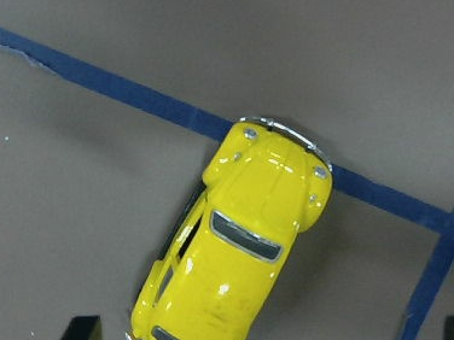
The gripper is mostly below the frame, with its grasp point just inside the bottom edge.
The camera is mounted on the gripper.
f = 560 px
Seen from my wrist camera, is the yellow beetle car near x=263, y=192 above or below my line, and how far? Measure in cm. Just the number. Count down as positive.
-2.9
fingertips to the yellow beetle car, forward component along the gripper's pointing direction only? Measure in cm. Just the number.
5.0
